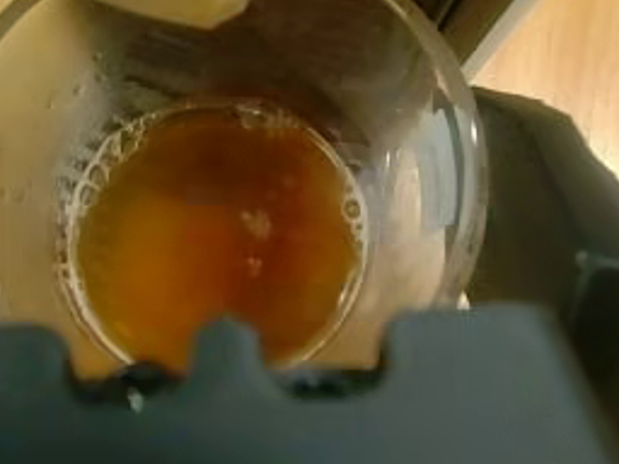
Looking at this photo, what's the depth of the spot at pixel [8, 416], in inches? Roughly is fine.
Maybe 2 inches.

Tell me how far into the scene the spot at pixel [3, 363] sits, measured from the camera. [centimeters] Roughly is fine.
Maybe 5 centimeters.

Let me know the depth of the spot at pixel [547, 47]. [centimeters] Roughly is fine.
Its depth is about 23 centimeters.

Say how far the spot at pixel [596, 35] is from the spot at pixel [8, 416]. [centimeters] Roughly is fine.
They're about 22 centimeters apart.

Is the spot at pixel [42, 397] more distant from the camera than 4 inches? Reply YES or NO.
NO.

